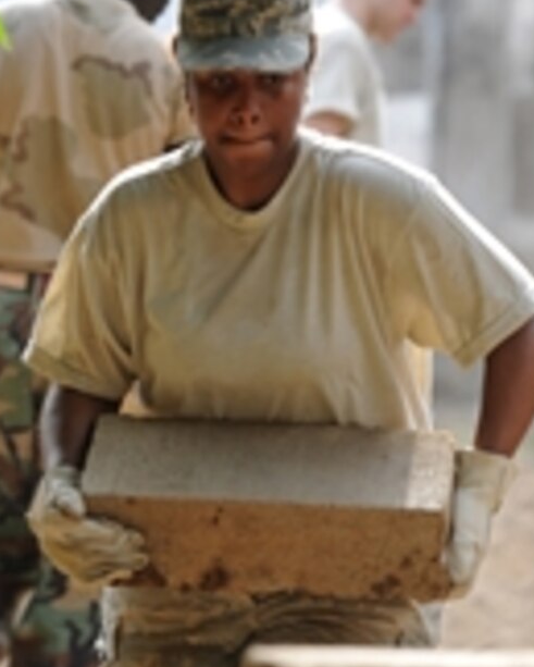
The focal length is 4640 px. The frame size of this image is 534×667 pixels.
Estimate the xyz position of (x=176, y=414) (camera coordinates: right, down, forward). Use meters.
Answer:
(-0.15, 0.13, 7.74)

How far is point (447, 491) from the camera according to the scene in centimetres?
714

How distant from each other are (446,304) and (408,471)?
44 centimetres

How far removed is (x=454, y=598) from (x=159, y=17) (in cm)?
454

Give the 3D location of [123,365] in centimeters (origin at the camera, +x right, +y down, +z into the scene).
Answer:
(-24, 5, 784)

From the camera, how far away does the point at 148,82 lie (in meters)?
10.8

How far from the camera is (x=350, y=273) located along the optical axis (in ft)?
24.6

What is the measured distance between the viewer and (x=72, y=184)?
1079cm

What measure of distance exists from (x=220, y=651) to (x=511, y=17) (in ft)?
74.4

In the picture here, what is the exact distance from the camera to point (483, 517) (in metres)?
7.33

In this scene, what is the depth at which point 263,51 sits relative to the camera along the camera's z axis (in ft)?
23.9

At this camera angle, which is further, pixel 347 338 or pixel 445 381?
pixel 445 381

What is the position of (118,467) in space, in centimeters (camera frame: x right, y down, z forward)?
(-23, 21, 731)

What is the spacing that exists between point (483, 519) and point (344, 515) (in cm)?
36

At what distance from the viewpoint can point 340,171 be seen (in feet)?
24.7

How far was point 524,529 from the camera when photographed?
68.1 feet

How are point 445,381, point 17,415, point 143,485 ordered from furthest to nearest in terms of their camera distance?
point 445,381, point 17,415, point 143,485

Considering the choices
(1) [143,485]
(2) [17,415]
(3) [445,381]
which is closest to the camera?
(1) [143,485]

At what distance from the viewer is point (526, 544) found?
2004 cm

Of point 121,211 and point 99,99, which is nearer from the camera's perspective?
point 121,211

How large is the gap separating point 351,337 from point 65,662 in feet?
10.1

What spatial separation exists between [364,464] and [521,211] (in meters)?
23.1
